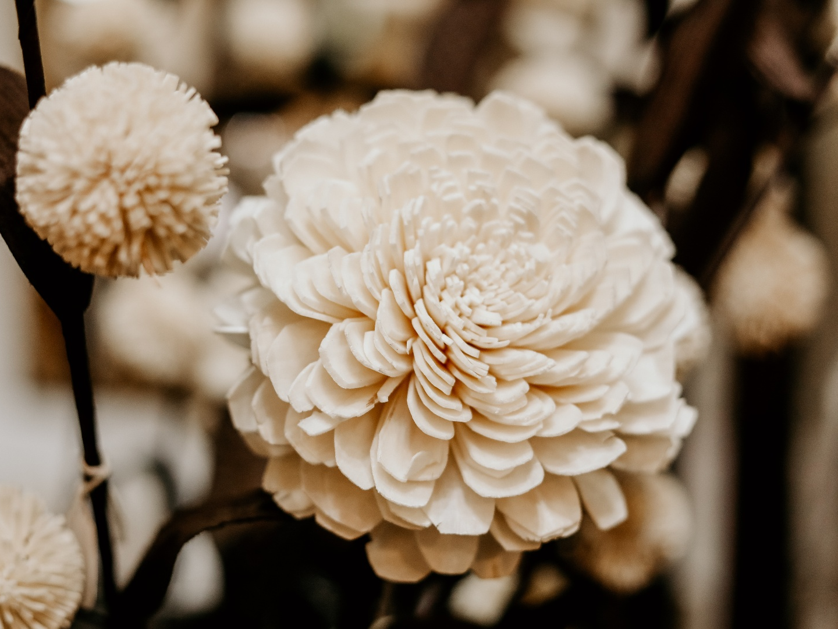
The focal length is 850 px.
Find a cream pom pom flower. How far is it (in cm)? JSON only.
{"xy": [454, 333], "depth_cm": 15.0}
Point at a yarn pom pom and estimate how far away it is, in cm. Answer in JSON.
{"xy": [121, 170], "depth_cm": 11.9}
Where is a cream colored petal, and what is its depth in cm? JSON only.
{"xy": [577, 452], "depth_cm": 15.2}
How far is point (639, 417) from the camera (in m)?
0.16
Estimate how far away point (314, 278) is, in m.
0.15
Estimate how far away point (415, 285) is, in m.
0.15
